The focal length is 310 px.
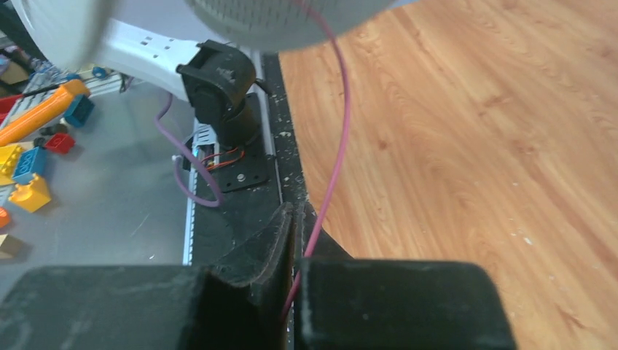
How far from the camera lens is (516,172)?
1.190 ft

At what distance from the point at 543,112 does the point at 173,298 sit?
502mm

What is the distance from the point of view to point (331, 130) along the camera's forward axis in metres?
0.465

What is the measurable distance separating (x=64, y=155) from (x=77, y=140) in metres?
0.038

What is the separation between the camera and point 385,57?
21.30 inches

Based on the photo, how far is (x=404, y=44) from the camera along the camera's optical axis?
1.820 ft

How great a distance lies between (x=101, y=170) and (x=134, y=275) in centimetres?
57.7

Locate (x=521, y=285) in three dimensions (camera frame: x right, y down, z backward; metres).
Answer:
(0.204, 0.106, -0.293)

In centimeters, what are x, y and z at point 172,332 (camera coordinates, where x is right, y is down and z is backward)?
(-1.4, 1.6, -3.2)

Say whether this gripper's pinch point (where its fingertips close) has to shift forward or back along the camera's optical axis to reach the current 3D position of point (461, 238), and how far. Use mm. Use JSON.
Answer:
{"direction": "forward", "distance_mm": 182}

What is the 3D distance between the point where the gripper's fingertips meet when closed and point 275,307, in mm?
68

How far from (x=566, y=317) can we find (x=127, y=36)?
55.5 cm

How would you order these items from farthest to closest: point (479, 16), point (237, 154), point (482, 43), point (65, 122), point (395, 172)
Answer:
point (65, 122) → point (479, 16) → point (482, 43) → point (237, 154) → point (395, 172)

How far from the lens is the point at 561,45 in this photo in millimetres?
470

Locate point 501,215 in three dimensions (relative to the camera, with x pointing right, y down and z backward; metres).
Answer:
(0.212, 0.046, -0.337)

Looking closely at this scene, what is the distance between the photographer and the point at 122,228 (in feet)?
1.413

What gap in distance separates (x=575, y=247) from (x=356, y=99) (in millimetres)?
325

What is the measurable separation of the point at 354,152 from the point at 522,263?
0.227 m

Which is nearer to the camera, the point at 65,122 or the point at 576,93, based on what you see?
the point at 576,93

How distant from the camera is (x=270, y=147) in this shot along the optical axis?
468 millimetres

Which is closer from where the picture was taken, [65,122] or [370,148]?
[370,148]

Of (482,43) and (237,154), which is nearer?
(237,154)

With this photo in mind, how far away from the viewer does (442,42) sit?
53.4 cm

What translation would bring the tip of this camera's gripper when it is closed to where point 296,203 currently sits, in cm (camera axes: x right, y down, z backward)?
(-0.6, 2.2, -26.9)

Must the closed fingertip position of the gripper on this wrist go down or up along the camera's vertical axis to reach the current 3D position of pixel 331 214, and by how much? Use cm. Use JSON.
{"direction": "down", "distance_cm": 3.2}

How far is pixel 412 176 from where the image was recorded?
0.389 meters

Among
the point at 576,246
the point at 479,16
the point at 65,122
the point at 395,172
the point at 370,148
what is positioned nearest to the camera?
the point at 576,246
